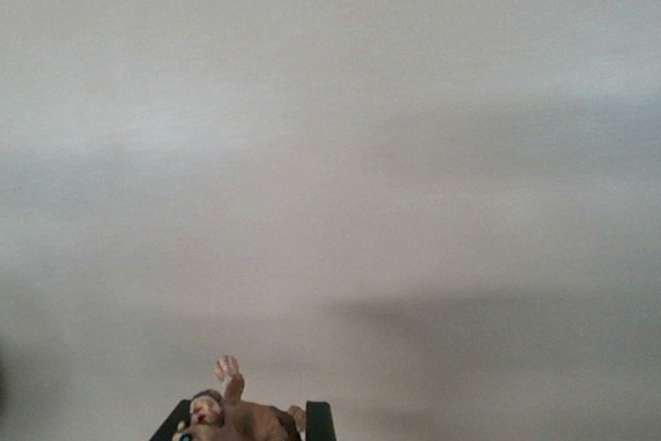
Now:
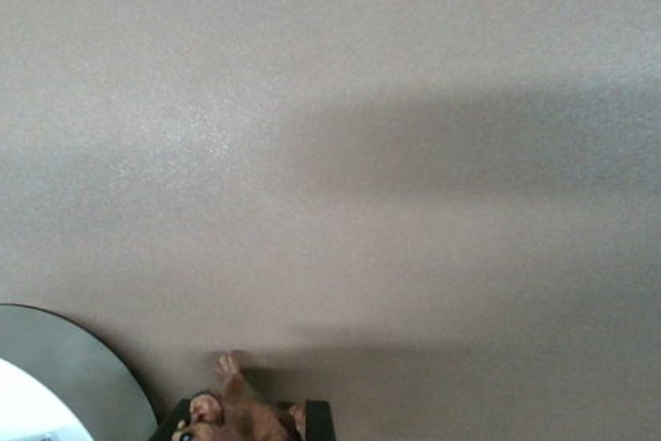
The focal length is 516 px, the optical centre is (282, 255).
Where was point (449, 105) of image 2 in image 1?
[129, 162]
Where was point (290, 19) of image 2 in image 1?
[36, 109]
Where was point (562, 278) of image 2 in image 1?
[206, 268]
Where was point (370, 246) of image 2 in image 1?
[96, 247]
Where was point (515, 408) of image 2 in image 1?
[192, 351]
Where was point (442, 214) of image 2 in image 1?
[134, 228]
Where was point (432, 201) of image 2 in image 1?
[127, 220]
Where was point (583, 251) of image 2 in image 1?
[216, 252]
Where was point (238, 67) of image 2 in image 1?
[10, 137]
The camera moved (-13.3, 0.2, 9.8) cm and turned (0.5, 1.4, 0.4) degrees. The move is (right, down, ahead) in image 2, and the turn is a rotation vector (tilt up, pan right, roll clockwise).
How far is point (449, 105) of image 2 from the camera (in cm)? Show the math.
Same point in image 1: (129, 162)
Lens distortion: small
With the camera's turn undone = (129, 162) rotated by (-0.5, -1.4, -0.4) degrees = (115, 167)
Shift in x = 115 − 449 = -334 px
Pixels from centre = 115 − 282 = -167 px
Depth = (focal length × move right − pixels from centre × move ahead) ÷ shift = (516 × (-13.3) − (-167) × 9.8) ÷ (-334) = (-6862.8 − (-1636.6)) ÷ (-334) = -5226.2 ÷ (-334) = 15.6 cm
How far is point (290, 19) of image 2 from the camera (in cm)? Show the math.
Same point in image 1: (36, 109)
Lens distortion: small
With the camera's turn undone = (36, 109) rotated by (-0.5, -1.4, -0.4) degrees = (20, 114)
Shift in x = 20 − 290 = -270 px
Pixels from centre = 20 − 282 = -262 px
Depth = (focal length × move right − pixels from centre × move ahead) ÷ shift = (516 × (-13.3) − (-262) × 9.8) ÷ (-270) = (-6862.8 − (-2567.6)) ÷ (-270) = -4295.2 ÷ (-270) = 15.9 cm
